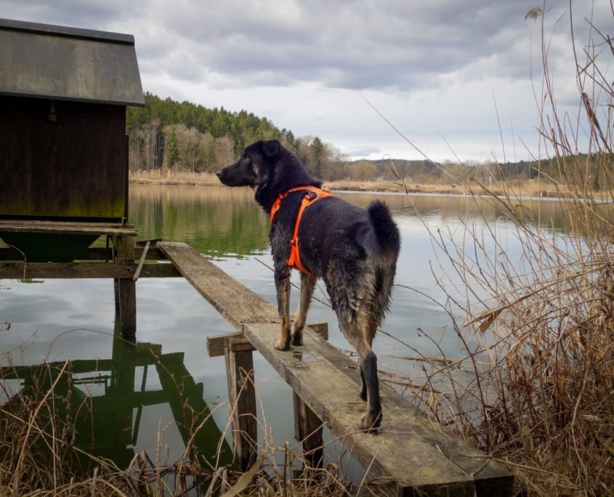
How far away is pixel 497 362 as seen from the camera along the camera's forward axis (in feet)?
10.8

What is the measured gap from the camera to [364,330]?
256 cm

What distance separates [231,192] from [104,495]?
3628cm

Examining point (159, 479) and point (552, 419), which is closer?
point (159, 479)

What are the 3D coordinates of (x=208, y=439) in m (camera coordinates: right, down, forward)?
(-0.90, 1.75, 4.61)

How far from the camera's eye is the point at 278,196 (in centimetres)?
346

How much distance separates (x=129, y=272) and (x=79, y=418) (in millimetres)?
2397

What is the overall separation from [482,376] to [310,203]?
1822mm

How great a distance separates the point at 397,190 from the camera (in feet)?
11.6

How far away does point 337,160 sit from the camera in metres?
15.8

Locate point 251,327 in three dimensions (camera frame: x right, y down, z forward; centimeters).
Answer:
(-43, 62, 396)

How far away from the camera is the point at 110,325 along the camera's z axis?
25.4ft

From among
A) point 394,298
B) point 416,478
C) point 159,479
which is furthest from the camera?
point 394,298

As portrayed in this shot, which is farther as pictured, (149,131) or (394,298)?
(149,131)

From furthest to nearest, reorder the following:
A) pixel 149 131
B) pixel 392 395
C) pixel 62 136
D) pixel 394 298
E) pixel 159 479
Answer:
pixel 149 131, pixel 394 298, pixel 62 136, pixel 392 395, pixel 159 479

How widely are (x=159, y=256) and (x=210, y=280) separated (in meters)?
2.36

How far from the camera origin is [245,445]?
13.0 ft

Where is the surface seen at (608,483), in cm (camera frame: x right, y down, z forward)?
(154, 120, 258)

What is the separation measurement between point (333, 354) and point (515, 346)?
4.23 ft

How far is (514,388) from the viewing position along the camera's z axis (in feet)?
10.8

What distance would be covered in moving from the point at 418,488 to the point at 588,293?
6.28 feet

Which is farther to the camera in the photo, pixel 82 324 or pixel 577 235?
pixel 82 324

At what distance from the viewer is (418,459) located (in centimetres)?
219
